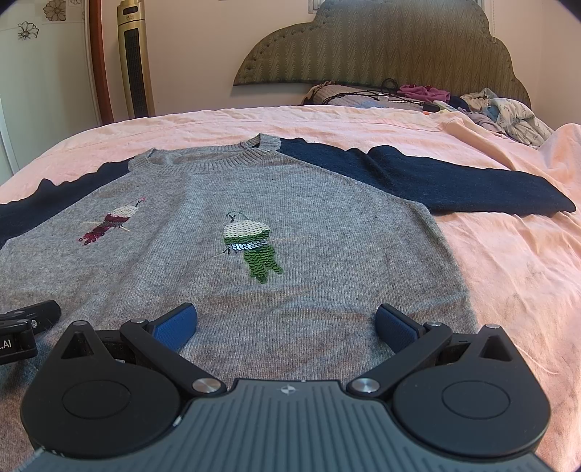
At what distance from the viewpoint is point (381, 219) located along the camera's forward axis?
0.666 ft

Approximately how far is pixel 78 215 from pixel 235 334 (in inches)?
9.02

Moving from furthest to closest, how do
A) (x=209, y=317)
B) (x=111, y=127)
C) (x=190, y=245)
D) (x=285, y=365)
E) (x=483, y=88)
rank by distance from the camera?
1. (x=483, y=88)
2. (x=111, y=127)
3. (x=190, y=245)
4. (x=209, y=317)
5. (x=285, y=365)

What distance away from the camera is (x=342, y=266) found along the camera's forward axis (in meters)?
0.169

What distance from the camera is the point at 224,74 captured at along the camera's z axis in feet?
3.647

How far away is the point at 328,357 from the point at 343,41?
1.391m

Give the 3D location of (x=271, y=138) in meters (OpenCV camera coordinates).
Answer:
(-0.022, -0.140, 0.345)

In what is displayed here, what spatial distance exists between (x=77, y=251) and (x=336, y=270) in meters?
0.207

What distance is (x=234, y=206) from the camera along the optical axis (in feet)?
0.736

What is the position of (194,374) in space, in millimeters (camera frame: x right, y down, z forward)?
(-24, 34, 61)

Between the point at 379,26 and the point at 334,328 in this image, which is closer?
the point at 334,328

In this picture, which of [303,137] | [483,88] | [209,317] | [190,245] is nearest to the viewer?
[209,317]

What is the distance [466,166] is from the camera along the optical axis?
309 mm

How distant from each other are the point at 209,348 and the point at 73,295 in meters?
0.112

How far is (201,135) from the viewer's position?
1.296 ft

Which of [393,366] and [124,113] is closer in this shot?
[393,366]

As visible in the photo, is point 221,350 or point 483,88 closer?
point 221,350

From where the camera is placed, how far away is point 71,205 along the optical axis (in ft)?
0.779

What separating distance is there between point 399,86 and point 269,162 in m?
1.297

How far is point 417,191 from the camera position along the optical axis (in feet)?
0.769

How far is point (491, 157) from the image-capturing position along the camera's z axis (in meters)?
0.354

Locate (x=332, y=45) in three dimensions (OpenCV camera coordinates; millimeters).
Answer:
(216, -949, 1036)

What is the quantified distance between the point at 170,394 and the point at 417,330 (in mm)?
83
